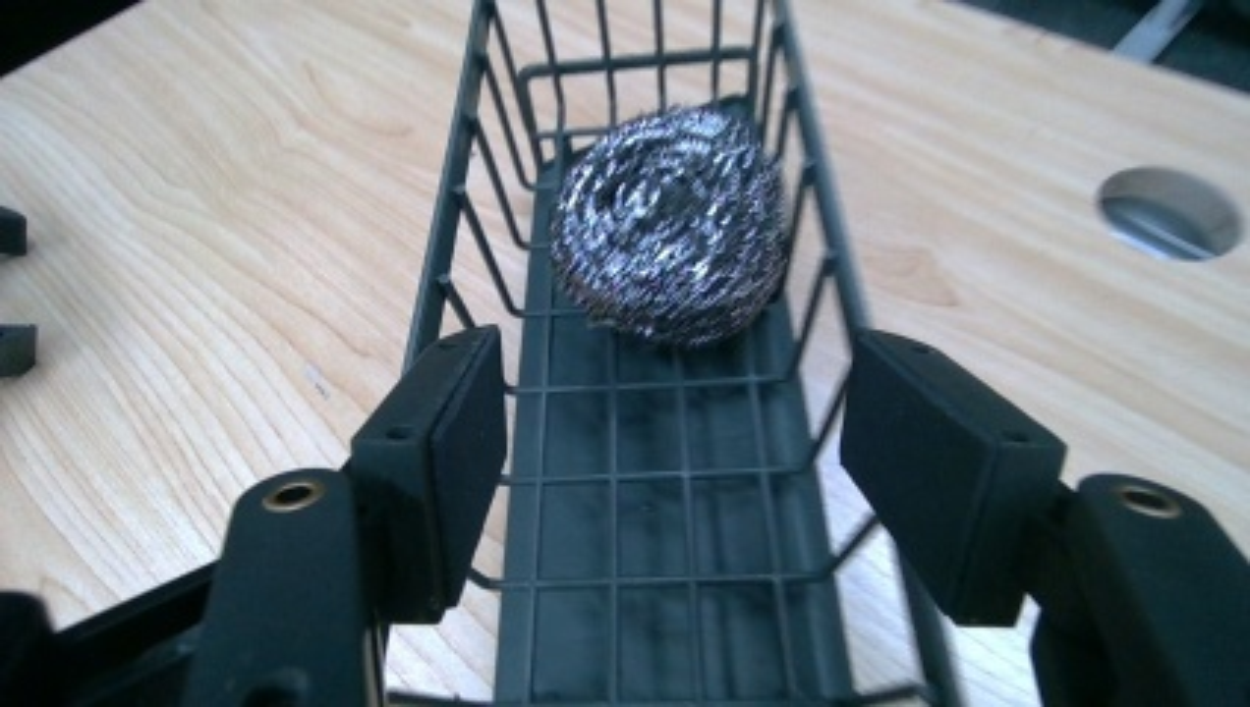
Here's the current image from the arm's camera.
Q: I need the width of the shiny metal scrubbing ball. Measure in cm. Number only.
A: 6.1
Q: Give me the range from the camera to the shiny metal scrubbing ball. Measure in cm. Number only.
A: 16.1
